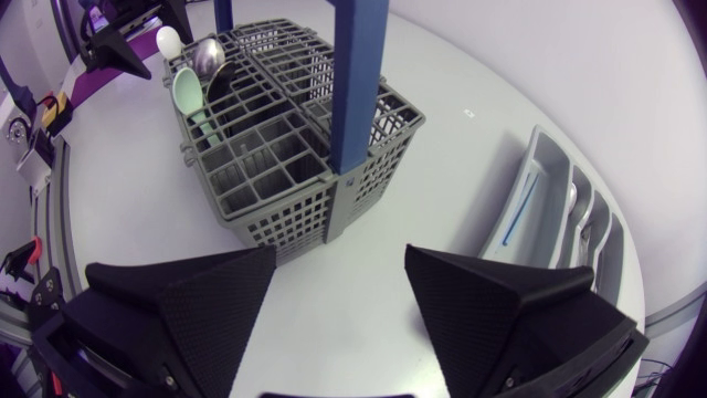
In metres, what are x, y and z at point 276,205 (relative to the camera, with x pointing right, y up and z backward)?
(-0.033, -0.009, -0.123)

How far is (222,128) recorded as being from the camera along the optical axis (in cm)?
14.1

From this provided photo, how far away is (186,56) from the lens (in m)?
0.185

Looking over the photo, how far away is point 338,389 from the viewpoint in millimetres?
162

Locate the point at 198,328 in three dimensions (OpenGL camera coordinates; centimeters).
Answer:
(-3.5, -3.4, -4.6)

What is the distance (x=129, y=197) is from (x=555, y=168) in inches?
24.47

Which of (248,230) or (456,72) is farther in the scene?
(456,72)

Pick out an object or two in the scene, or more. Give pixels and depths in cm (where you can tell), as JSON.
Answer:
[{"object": "basket", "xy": [286, 144]}, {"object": "organizer", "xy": [552, 210], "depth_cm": 25.6}]

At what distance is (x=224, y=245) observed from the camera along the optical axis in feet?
0.719

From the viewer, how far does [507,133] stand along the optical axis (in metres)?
0.369

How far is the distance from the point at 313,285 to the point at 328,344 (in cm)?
5.5

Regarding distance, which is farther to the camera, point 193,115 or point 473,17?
point 473,17

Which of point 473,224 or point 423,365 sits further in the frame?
point 473,224

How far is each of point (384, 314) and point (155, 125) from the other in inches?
15.25

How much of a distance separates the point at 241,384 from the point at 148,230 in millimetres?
184

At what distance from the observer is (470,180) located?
0.976 feet

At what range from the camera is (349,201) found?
0.178m

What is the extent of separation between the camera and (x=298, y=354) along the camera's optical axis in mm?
177
